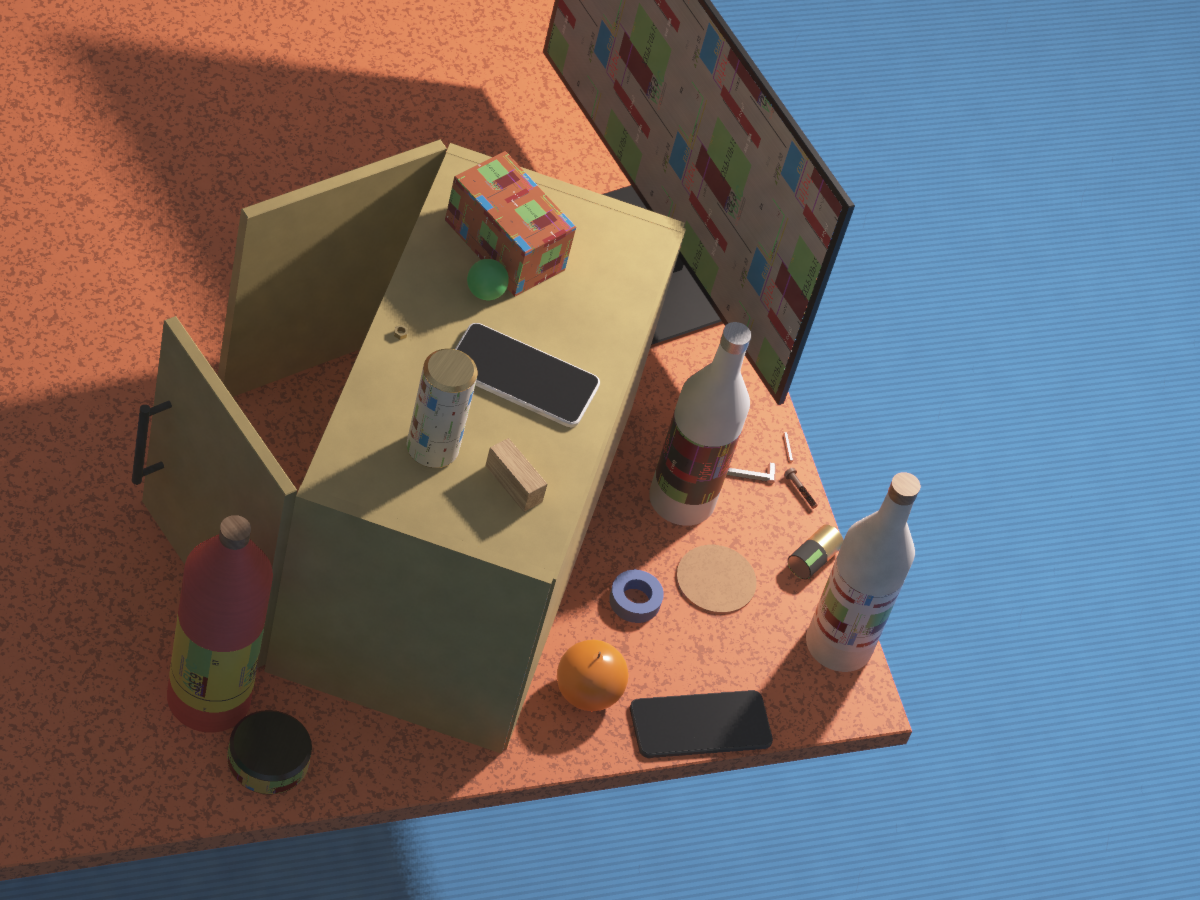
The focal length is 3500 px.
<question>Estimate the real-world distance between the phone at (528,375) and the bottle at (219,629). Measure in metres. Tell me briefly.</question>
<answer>Best guess: 0.41 metres.</answer>
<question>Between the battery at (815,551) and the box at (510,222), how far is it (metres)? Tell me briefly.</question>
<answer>Looks like 0.55 metres.</answer>
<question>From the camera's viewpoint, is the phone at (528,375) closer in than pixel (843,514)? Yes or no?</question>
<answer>Yes.</answer>
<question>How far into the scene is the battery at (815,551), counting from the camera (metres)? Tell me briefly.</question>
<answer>Looks like 3.87 metres.</answer>
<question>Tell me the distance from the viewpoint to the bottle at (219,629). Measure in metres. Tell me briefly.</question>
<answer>Depth: 3.48 metres.</answer>
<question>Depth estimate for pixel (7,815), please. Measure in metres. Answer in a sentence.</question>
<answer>Pixel (7,815) sits about 3.54 metres away.</answer>
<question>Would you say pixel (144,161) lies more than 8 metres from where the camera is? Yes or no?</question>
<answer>No.</answer>
